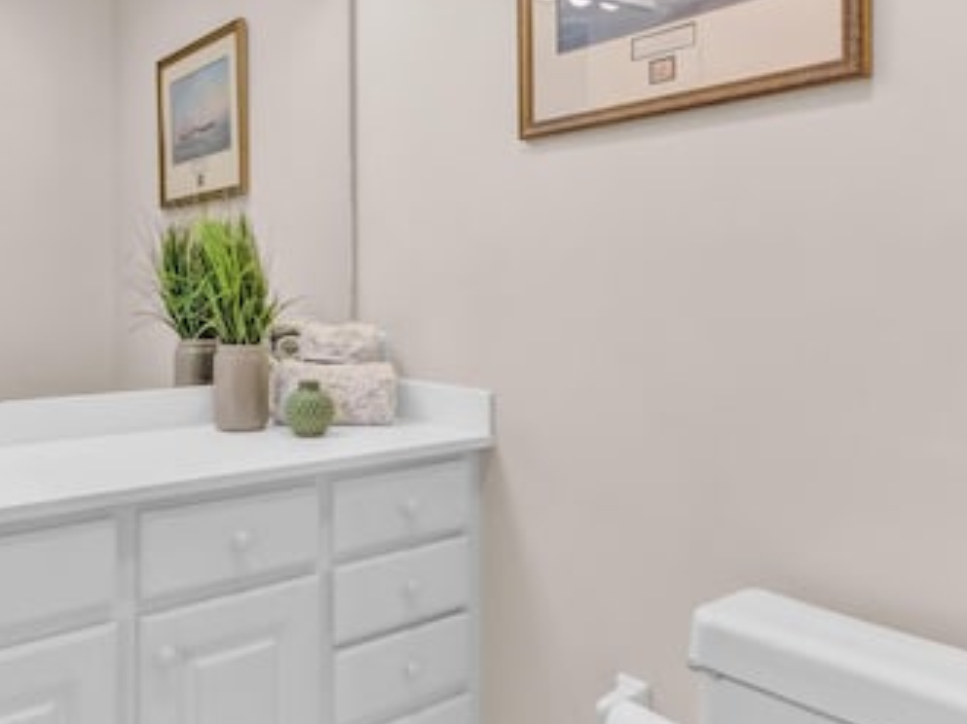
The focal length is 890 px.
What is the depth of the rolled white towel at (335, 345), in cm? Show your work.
Opposite edges: (293, 343), (387, 343)
Physical size ≈ 20.3 cm
Size in the image = 387 − 293 = 94 px
Depth = focal length × physical size / size in the image = 890 × 20.3 / 94 = 192.2 cm
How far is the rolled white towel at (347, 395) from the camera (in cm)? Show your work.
Opposite edges: (270, 391), (399, 393)
Physical size ≈ 26.6 cm
Size in the image = √((399 − 270)² + (393 − 391)²) = 129 px
Depth = focal length × physical size / size in the image = 890 × 26.6 / 129 = 183.5 cm
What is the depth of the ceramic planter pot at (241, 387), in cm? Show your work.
Opposite edges: (241, 343), (240, 432)
Physical size ≈ 18.0 cm
Size in the image = √((241 − 240)² + (432 − 343)²) = 89 px
Depth = focal length × physical size / size in the image = 890 × 18.0 / 89 = 180.0 cm
